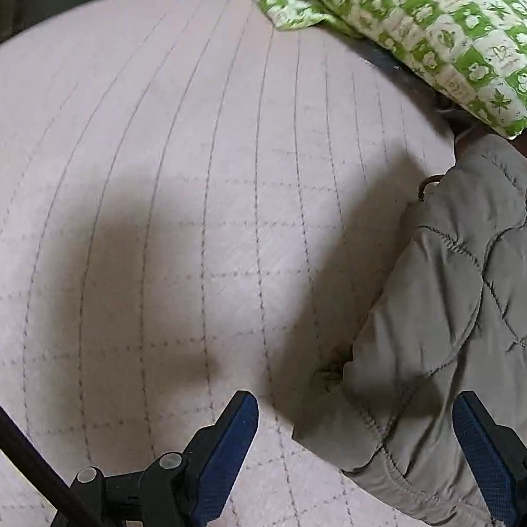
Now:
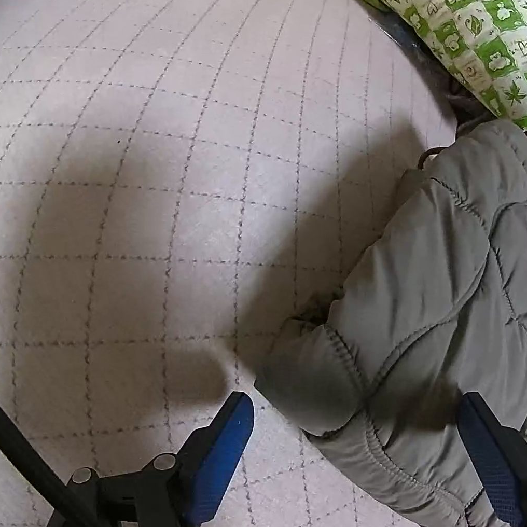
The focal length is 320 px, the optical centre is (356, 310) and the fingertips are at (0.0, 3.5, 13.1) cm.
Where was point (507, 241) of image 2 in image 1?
[501, 271]
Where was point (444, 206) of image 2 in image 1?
[436, 254]
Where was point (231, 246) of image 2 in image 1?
[256, 317]
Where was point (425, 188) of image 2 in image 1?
[417, 239]
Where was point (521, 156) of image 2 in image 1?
[510, 173]
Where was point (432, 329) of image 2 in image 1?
[433, 374]
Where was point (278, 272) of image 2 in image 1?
[301, 331]
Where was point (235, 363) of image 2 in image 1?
[275, 416]
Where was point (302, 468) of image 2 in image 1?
[344, 495]
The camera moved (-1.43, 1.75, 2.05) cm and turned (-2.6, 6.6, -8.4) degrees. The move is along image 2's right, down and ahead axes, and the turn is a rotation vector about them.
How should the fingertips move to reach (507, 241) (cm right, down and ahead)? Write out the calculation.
Match in image 1: (501, 271)
Lens distortion: large, but it mostly cancels out here
Without the rotation = (501, 271) rotated by (2.6, -6.6, 8.4) degrees = (464, 276)
Disparity in x = 464 - 507 = -43 px
Pixels from centre = 464 - 356 = 108 px
Depth = (focal length * move right - pixels from centre * move ahead) / disparity = (320 * (-1.43) - 108 * 2.05) / (-43) = (-457.6 - 221.4) / (-43) = -679 / (-43) = 15.8 cm
Right of the camera ≈ 8.2 cm
Down from the camera ≈ -3.8 cm
Offset = (right, down, depth) - fingertips = (8.2, -3.8, 15.8) - (0.0, 3.5, 13.1) = (8.2, -7.3, 2.7) cm
Is that point where the fingertips would close? no
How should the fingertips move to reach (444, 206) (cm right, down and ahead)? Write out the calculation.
Match in image 1: (436, 254)
Lens distortion: too large to triangulate
Depth ≈ 13.9 cm
Right of the camera ≈ 4.1 cm
Down from the camera ≈ -4.8 cm
Offset = (right, down, depth) - fingertips = (4.1, -4.8, 13.9) - (0.0, 3.5, 13.1) = (4.1, -8.3, 0.8) cm
Is that point where the fingertips would close? no
